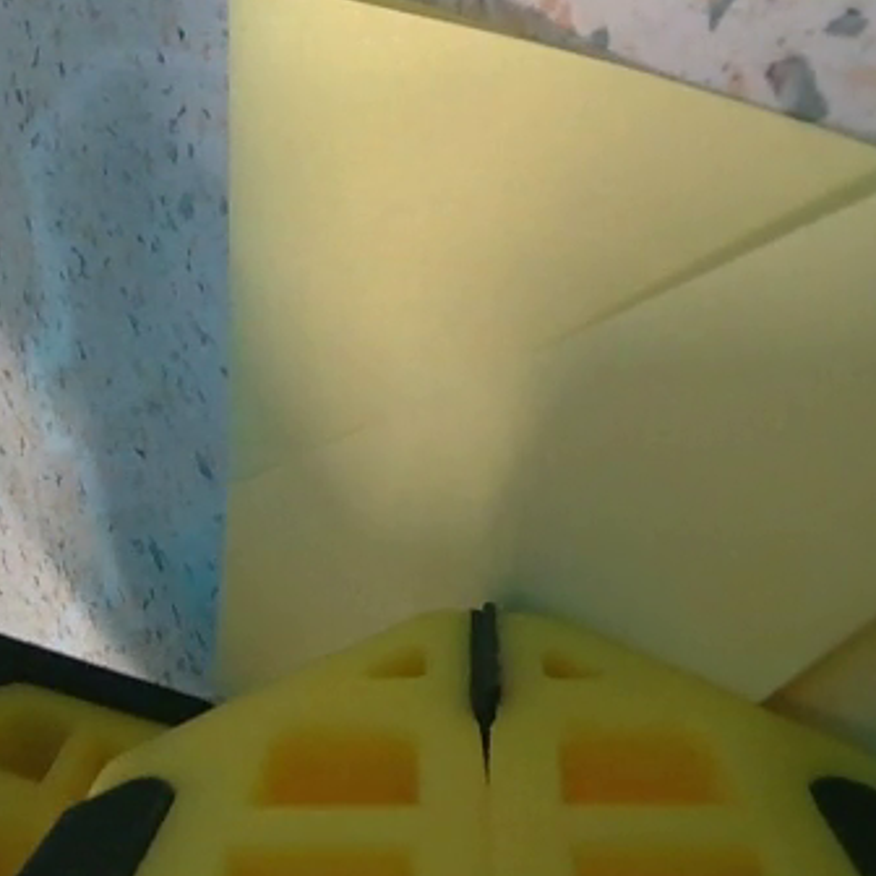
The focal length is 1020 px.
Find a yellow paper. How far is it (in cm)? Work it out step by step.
Location: (736, 467)
Endpoints: (664, 291), (823, 651)
Apparent size = √((823 - 664)² + (651 - 291)²) = 394 px
Real size ≈ 2.7 cm
Distance from the camera = focal length · real size / apparent size = 1020 · 2.7 / 394 = 7.0 cm
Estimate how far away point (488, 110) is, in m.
0.082
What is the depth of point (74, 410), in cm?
16.9
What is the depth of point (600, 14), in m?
0.074
